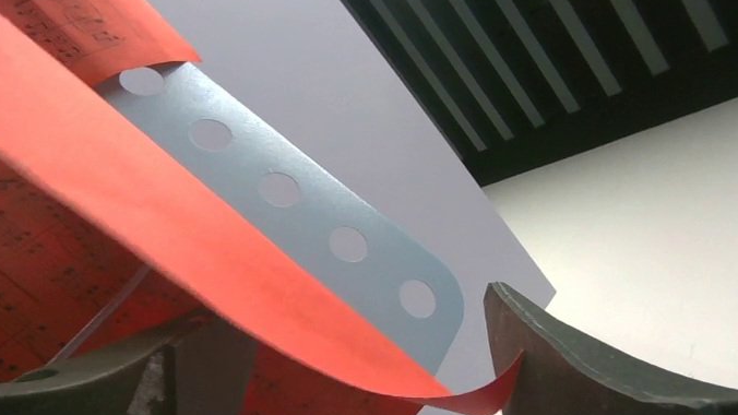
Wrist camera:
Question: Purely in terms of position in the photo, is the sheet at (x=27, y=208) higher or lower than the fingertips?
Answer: Higher.

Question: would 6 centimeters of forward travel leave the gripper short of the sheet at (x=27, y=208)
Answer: no

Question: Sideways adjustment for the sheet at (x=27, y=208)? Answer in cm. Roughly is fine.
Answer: 13 centimeters to the left.

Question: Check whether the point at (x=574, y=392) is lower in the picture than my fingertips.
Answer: Yes.

